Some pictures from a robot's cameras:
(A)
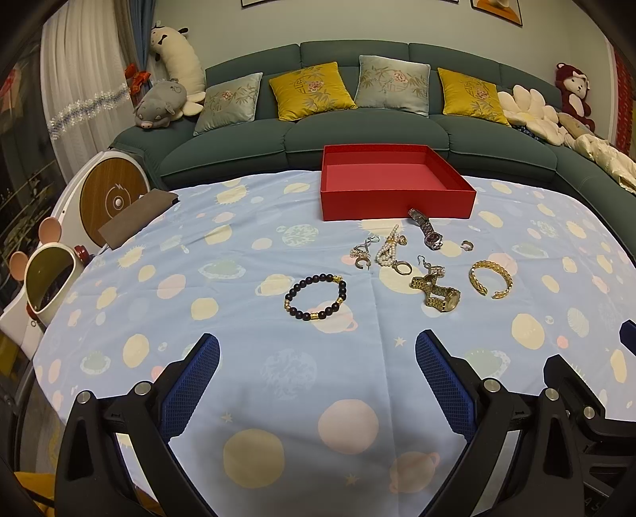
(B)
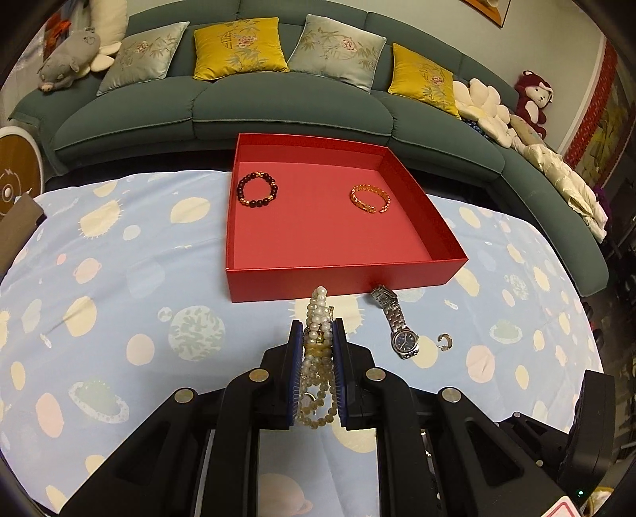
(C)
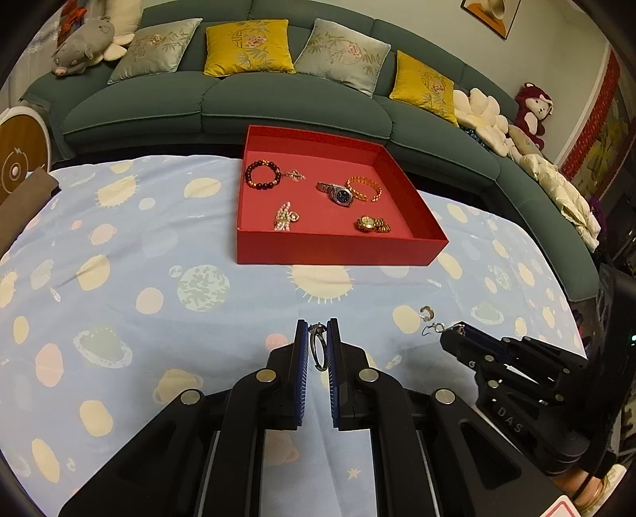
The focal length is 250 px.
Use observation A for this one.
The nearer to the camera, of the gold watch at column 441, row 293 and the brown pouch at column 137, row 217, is the gold watch.
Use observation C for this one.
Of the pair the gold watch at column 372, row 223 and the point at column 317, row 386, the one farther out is the gold watch at column 372, row 223.
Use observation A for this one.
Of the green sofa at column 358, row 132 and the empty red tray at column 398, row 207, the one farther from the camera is the green sofa.
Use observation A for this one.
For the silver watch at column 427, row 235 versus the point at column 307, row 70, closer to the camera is the silver watch at column 427, row 235.
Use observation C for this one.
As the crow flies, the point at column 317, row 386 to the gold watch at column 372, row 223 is 21 cm.
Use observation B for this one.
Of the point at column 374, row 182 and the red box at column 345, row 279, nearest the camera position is the red box at column 345, row 279.
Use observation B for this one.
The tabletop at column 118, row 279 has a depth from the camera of 19 cm.
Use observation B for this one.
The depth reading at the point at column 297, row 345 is 10 cm.
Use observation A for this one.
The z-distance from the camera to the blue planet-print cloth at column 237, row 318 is 25 cm.
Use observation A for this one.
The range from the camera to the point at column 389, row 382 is 18 cm.
